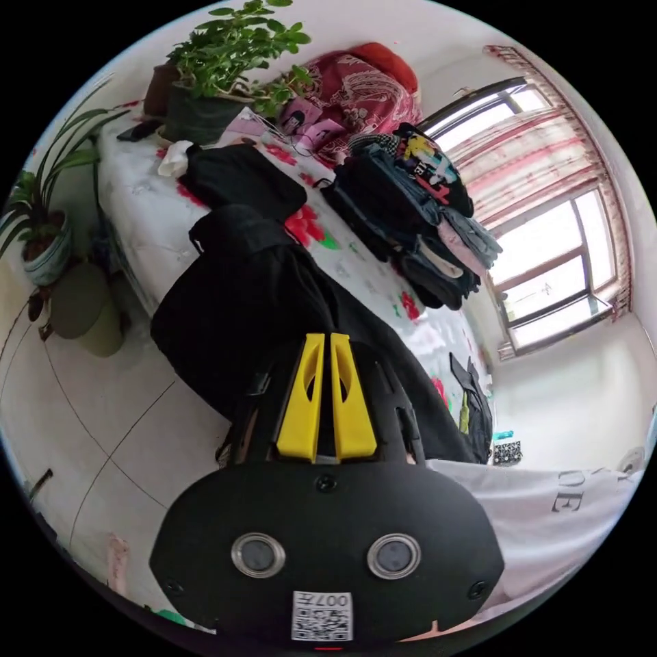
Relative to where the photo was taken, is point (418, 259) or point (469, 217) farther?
point (418, 259)

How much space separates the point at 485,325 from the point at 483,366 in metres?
0.500

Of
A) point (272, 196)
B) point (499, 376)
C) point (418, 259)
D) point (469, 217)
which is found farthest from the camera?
point (499, 376)

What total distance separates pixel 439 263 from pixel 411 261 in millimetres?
113

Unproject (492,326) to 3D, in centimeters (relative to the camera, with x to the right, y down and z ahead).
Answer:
(198.4, -9.4, 188.0)

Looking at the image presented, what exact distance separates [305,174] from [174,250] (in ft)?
1.839

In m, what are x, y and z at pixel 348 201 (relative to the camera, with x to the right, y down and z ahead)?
(0.054, -0.431, 0.539)

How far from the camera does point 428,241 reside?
1.974 feet

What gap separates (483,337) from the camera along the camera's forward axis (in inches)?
78.82

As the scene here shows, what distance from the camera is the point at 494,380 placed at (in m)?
2.028

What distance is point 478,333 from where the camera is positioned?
2.003 metres

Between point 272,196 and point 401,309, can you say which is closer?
point 272,196

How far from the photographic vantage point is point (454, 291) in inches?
28.26

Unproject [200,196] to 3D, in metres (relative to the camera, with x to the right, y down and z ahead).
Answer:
(-0.234, -0.246, 0.241)

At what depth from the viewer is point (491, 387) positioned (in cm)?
190.0

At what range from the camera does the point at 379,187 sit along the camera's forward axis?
472mm

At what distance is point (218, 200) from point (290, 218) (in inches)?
7.06

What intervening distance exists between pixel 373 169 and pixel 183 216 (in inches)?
20.05

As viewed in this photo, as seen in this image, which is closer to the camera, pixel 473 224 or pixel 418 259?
pixel 473 224

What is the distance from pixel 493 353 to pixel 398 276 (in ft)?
7.886

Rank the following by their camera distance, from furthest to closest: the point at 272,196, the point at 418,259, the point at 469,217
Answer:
the point at 418,259, the point at 469,217, the point at 272,196

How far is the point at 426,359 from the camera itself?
651mm

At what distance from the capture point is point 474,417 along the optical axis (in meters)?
0.779
